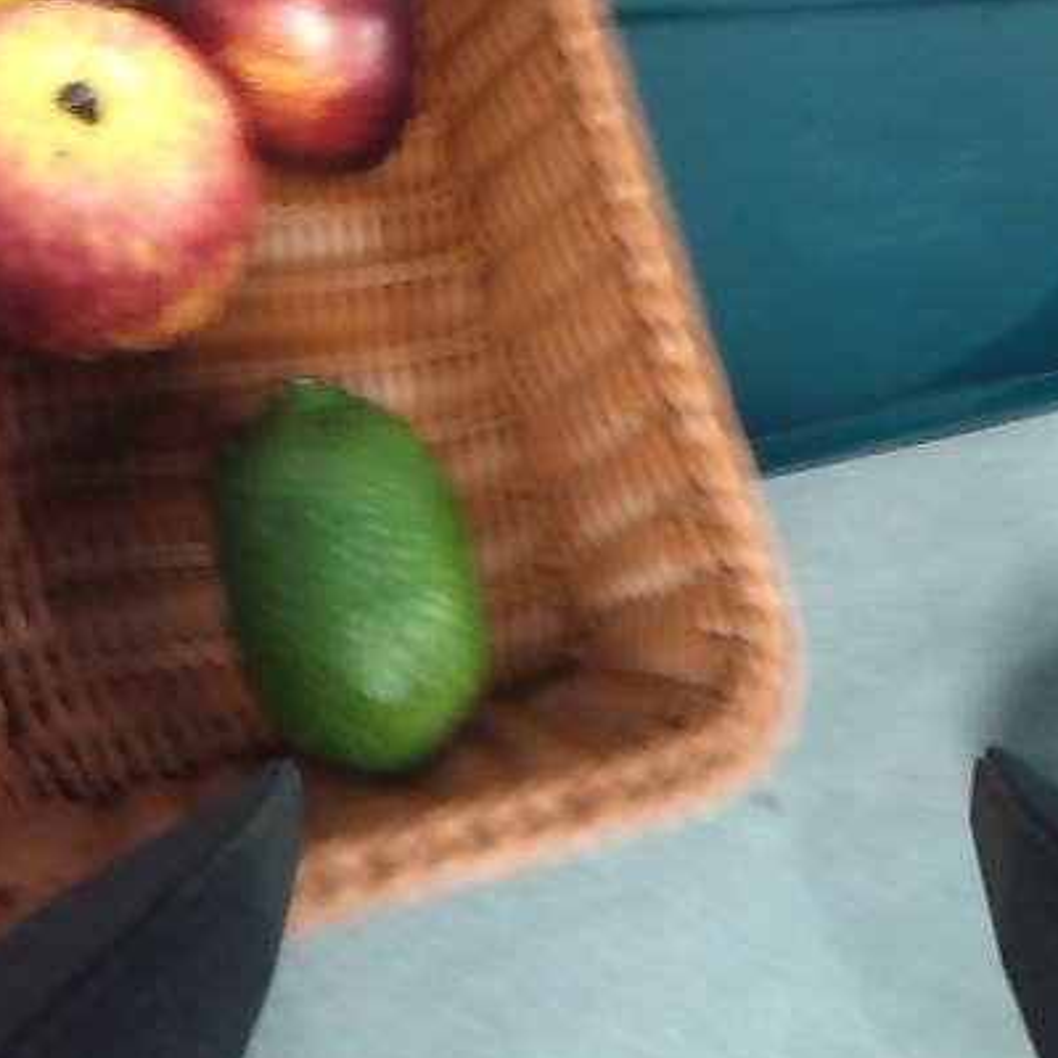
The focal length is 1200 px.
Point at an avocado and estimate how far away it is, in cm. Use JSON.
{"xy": [350, 580], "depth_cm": 24.1}
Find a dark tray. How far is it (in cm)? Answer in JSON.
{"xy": [913, 199], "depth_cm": 39.6}
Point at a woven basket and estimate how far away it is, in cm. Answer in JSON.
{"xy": [649, 368], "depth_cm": 28.5}
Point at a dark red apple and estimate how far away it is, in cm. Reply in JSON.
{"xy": [302, 27], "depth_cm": 27.1}
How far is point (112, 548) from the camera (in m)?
0.280
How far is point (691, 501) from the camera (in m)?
0.277
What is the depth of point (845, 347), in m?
0.369
